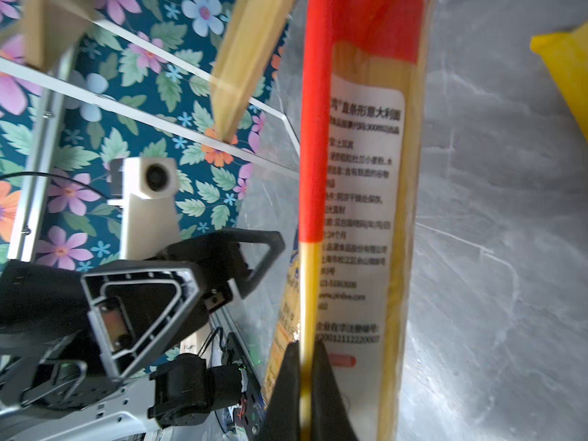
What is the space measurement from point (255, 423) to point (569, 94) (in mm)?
523

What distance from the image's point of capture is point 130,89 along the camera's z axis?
0.537 meters

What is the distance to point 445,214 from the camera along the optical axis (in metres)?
0.231

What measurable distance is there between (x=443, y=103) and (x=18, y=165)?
28.27 inches

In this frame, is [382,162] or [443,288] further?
[443,288]

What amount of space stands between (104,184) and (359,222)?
0.657 meters

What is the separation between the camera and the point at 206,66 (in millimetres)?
596

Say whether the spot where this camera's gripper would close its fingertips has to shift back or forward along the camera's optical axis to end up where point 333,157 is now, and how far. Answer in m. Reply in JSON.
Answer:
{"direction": "back", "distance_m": 0.020}

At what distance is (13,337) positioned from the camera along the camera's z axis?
19.5cm

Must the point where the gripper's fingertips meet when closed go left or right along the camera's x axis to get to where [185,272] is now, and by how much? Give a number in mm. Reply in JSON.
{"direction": "left", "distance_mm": 62}

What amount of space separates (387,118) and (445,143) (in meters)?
0.210

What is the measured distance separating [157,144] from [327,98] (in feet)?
2.078

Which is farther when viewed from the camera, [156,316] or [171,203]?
[171,203]

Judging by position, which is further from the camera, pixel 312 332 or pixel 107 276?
pixel 107 276

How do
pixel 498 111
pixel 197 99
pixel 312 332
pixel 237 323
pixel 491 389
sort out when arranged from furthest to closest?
1. pixel 197 99
2. pixel 237 323
3. pixel 498 111
4. pixel 491 389
5. pixel 312 332

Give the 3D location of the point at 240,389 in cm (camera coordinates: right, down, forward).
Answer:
(-9.2, 27.9, 44.8)

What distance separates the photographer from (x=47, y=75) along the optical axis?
22.2cm

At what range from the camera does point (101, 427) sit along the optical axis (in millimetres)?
343

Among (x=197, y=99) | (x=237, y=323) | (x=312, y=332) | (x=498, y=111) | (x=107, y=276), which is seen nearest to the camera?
(x=312, y=332)

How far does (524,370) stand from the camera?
0.172m

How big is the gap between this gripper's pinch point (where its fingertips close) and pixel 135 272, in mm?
116

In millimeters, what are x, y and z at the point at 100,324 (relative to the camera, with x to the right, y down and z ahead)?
(-114, 57, 152)

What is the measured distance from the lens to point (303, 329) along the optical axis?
2.94 inches

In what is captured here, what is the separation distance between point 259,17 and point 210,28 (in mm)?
404

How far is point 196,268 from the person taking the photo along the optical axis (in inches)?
5.48

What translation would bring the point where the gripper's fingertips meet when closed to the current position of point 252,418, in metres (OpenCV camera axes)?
(-0.070, 0.257, 0.321)

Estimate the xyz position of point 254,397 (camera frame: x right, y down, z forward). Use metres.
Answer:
(-0.065, 0.280, 0.429)
